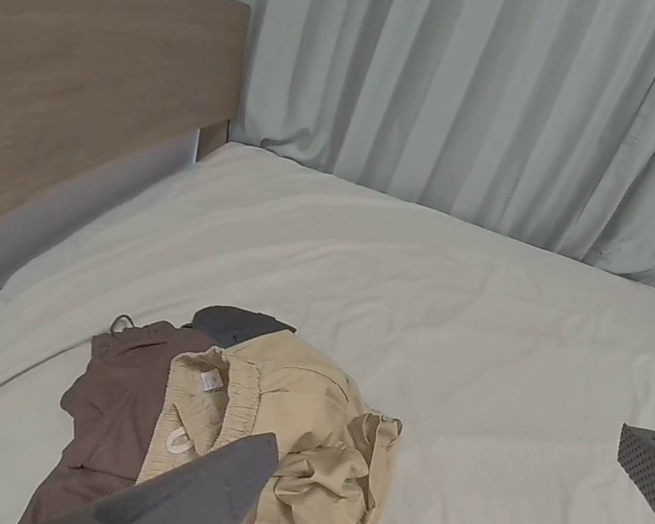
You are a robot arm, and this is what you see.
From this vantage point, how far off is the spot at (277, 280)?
about 29.0 in
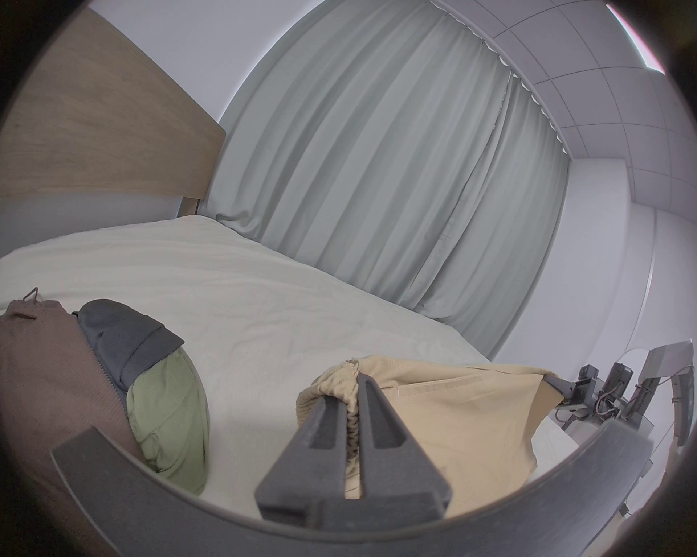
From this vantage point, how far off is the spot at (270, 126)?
about 30.1 in
